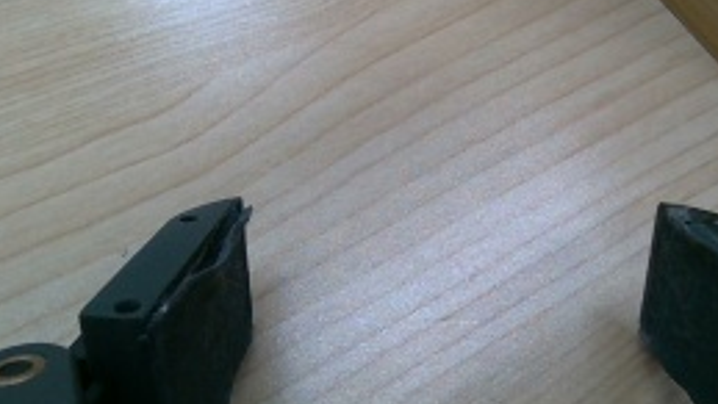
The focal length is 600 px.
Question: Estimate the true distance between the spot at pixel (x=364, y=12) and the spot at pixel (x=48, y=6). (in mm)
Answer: 75 millimetres

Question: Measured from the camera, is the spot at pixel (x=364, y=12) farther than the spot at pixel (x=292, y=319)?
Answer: yes

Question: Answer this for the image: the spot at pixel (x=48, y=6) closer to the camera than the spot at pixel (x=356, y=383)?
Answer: no

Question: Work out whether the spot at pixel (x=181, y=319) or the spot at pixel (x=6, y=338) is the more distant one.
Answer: the spot at pixel (x=6, y=338)

